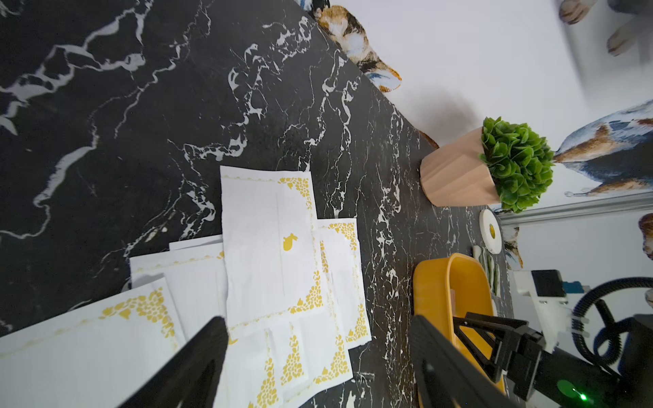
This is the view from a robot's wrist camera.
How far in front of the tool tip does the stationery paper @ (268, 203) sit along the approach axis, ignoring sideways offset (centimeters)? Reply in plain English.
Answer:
I'd say 14.6 cm.
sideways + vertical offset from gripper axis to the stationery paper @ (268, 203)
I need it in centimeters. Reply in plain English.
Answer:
Shift 5.2 cm left and 2.1 cm down.
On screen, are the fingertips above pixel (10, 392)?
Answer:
Yes.
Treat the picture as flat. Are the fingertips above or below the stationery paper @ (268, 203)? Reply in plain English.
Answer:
The fingertips appear below the stationery paper @ (268, 203) in the picture.
